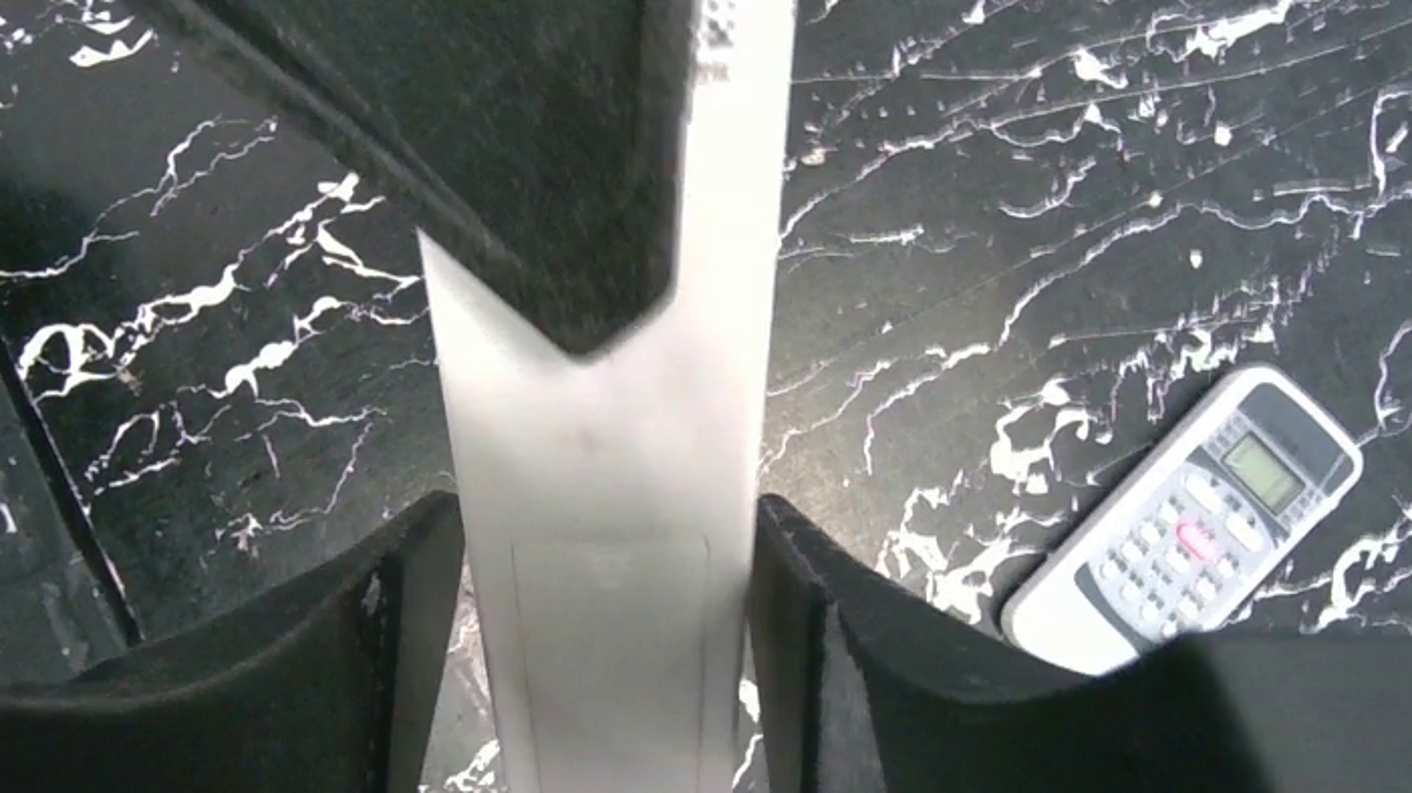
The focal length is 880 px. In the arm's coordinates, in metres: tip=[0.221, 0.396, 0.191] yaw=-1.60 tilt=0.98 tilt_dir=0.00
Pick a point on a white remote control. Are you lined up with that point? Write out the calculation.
White remote control: pixel (1243, 478)
Going straight down, the gripper lands at: (598, 510)
Gap right in the image ~ 0.213 m
Gap up in the image ~ 0.006 m
Image right, in the arm's axes = (cos(yaw), sin(yaw)) = (cos(-1.60), sin(-1.60)) = (-0.029, -1.000)
Image up, in the arm's axes = (-sin(yaw), cos(yaw)) = (1.000, -0.029)
Move = gap right * image right + gap up * image up = 0.213 * (-0.029, -1.000) + 0.006 * (1.000, -0.029) = (0.000, -0.213) m
Goal = tip + move = (0.221, 0.396) + (0.000, -0.213) = (0.221, 0.183) m
Distance to move = sqrt(0.000**2 + (-0.213)**2) = 0.213 m
Lined up (within 0.02 m)? 0.213 >= 0.02, so no
